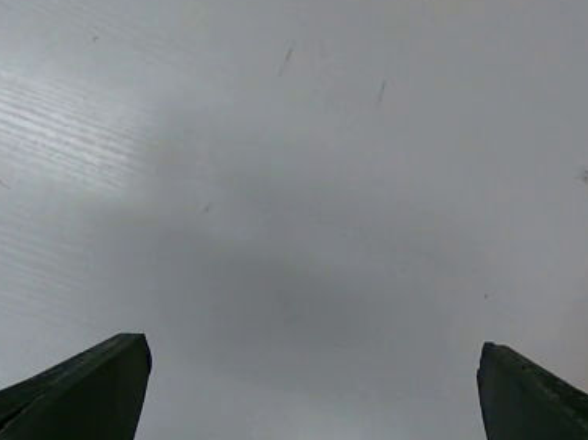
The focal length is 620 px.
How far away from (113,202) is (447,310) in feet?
0.765

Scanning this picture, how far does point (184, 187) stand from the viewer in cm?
38.2

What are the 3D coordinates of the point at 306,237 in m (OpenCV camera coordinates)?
(0.008, 0.012, 0.401)

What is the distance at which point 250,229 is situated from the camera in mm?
393

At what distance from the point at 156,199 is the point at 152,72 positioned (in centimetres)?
7.3

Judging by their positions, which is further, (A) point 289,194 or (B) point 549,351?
(B) point 549,351

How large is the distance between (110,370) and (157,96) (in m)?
0.272

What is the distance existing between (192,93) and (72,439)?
0.294 metres

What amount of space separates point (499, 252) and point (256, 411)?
0.666 ft

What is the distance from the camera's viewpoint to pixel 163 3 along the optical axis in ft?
1.217

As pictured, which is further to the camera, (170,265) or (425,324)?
(425,324)

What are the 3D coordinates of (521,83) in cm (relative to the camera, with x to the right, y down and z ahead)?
(15.6, -9.3, 42.2)

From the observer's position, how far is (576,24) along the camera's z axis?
0.426m

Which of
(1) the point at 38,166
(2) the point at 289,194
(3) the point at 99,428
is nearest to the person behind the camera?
(3) the point at 99,428

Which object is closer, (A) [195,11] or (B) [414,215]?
(A) [195,11]

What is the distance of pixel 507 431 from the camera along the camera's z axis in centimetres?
11.7

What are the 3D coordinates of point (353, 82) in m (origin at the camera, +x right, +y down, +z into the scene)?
(0.038, -0.086, 0.397)

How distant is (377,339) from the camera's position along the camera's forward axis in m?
0.418

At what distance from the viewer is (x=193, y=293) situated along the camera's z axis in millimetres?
389

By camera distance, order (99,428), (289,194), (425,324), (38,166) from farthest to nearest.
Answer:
(425,324) → (289,194) → (38,166) → (99,428)

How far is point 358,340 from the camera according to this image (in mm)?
415

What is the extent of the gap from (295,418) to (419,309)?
0.375ft

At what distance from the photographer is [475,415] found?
44.0cm
